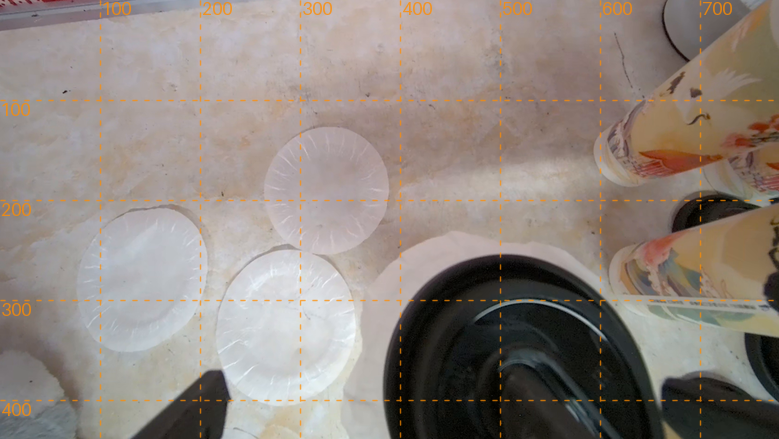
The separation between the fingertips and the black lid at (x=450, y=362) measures 1.1 inches.
